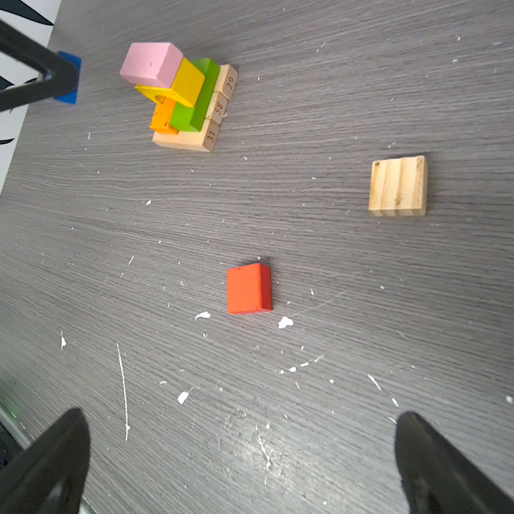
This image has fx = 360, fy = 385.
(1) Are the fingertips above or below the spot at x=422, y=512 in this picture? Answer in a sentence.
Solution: In the picture, the fingertips are above the spot at x=422, y=512.
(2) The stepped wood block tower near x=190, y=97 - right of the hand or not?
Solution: nope
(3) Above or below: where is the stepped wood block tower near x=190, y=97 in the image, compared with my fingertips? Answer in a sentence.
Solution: In the image, the stepped wood block tower near x=190, y=97 is above the fingertips.
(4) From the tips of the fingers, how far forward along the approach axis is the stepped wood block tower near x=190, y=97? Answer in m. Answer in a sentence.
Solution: Along where the gripper points, the separation between its tips and the stepped wood block tower near x=190, y=97 is 0.26 m.
